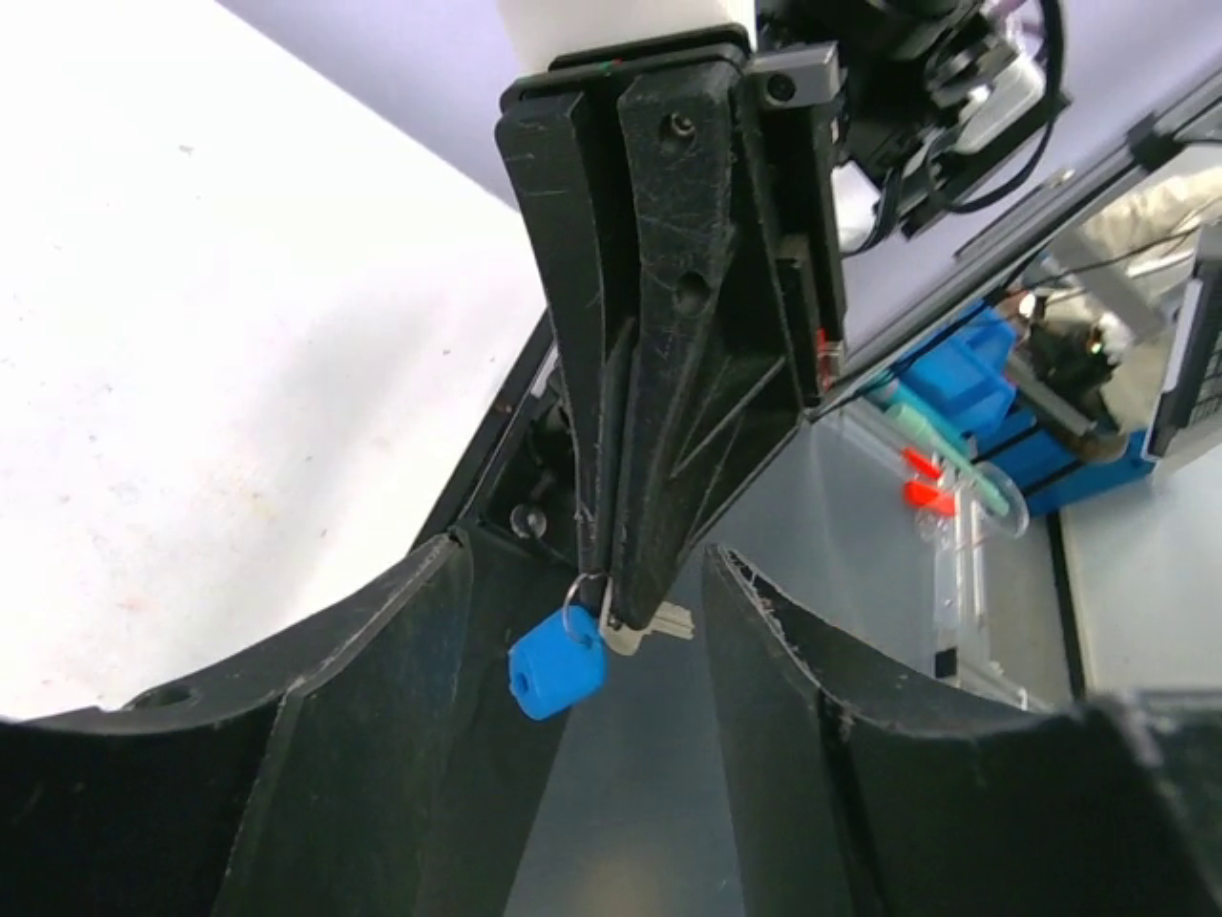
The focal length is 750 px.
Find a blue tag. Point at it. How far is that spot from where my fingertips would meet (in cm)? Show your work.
Where the fingertips would meet: pixel (581, 553), depth ~ 14.9 cm
Blue tag: pixel (558, 663), depth ~ 18.3 cm
Ahead = object depth - fingertip depth = 18.3 - 14.9 = 3.4 cm
Right of the fingertips ~ -0.7 cm
Down from the fingertips ~ 3.1 cm
Straight-line distance = sqrt(ahead**2 + right**2 + down**2) = sqrt(3.4**2 + (-0.7)**2 + 3.1**2) = 4.7 cm
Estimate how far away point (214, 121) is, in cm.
63.3
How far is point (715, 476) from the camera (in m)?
0.201
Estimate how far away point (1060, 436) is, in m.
1.448
